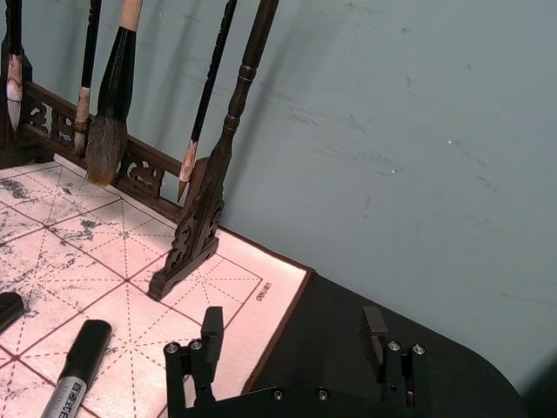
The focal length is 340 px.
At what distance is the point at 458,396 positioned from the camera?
1.053ft

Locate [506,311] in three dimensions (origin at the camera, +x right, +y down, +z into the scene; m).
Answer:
(0.261, 0.116, 0.386)

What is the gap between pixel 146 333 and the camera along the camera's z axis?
272 millimetres

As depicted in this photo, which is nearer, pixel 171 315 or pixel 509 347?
pixel 171 315

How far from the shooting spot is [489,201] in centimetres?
35.4

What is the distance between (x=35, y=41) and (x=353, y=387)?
1.823ft

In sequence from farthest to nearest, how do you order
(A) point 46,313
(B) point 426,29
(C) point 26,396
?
(B) point 426,29
(A) point 46,313
(C) point 26,396

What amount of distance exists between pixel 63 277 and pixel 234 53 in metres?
0.284

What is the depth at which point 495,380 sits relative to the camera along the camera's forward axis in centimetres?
35.8

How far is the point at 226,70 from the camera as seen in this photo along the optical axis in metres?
0.392

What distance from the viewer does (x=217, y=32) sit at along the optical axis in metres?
0.381

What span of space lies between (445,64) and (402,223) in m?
0.167

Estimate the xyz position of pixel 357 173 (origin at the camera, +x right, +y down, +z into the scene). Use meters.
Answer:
(0.090, -0.040, 0.382)

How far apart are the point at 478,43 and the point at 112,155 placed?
35.1 centimetres

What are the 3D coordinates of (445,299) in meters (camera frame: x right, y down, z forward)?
(0.198, 0.106, 0.400)

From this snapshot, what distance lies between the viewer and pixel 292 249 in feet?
1.422

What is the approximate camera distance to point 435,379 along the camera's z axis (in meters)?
0.332

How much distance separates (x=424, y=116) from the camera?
1.135 feet

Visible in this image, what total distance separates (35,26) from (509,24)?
542 mm

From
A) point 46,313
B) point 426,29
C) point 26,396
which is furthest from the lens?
point 426,29

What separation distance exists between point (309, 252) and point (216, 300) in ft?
0.473

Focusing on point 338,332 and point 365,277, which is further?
point 365,277

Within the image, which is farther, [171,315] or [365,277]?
[365,277]
